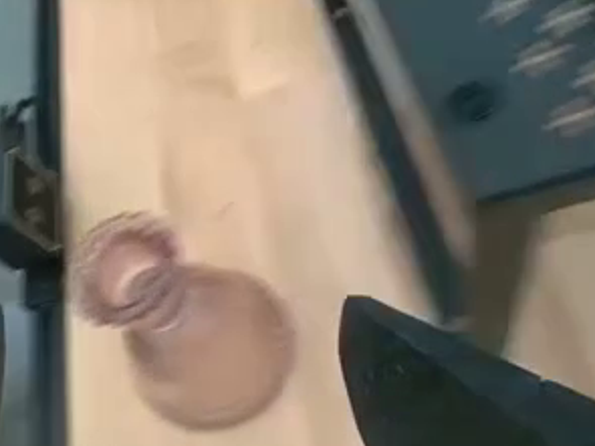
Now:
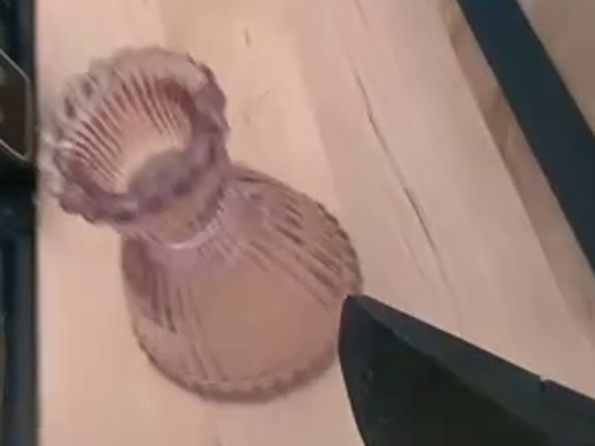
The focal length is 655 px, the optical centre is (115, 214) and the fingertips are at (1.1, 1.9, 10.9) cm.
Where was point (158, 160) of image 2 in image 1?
[144, 275]
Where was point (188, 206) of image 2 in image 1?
[165, 304]
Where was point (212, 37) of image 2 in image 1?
[194, 155]
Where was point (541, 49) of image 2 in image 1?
[419, 177]
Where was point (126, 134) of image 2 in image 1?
[123, 263]
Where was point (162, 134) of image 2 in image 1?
[146, 259]
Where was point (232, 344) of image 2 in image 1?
[203, 391]
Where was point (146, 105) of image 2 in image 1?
[135, 247]
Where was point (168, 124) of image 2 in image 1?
[149, 258]
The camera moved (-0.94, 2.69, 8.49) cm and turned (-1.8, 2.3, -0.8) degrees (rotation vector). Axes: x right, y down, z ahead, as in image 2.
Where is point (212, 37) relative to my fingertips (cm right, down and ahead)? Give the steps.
Match in image 1: (194, 155)
Lens distortion: small
Corrected for the turn = (194, 155) rotated by (1.8, -2.3, 0.8) degrees = (169, 135)
Disparity in y = 135 - 37 = 98 px
Pixels from centre = 135 - 214 = -79 px
Depth = (focal length * move down - pixels from centre * move ahead) / disparity = (655 * 2.69 - (-79) * 8.49) / 98 = (1761.95 - (-670.71)) / 98 = 2432.66 / 98 = 24.8 cm
Right of the camera = (x - centre x) * depth / focal length = (212 - 115) * 24.8 / 655 = 3.7 cm
Down from the camera = (y - centre y) * depth / focal length = (37 - 214) * 24.8 / 655 = -6.7 cm
From the fingertips = (right, down, depth) - fingertips = (3.7, -6.7, 24.8) - (1.1, 1.9, 10.9) = (2.6, -8.6, 13.9) cm
Would the fingertips close on that exact spot? no
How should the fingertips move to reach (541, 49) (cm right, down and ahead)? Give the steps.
Match in image 1: (419, 177)
Lens distortion: small
Corrected for the turn = (419, 177) rotated by (1.8, -2.3, 0.8) degrees = (389, 161)
Disparity in x = 389 - 541 = -152 px
Pixels from centre = 389 - 115 = 274 px
Depth = (focal length * move right - pixels from centre * move ahead) / disparity = (655 * (-0.94) - 274 * 8.49) / (-152) = (-615.7 - 2326.26) / (-152) = -2941.96 / (-152) = 19.4 cm
Right of the camera: about 12.8 cm
Down from the camera: about -4.9 cm
From the fingertips = (right, down, depth) - fingertips = (12.8, -4.9, 19.4) - (1.1, 1.9, 10.9) = (11.7, -6.8, 8.5) cm
Would the fingertips close on that exact spot? no
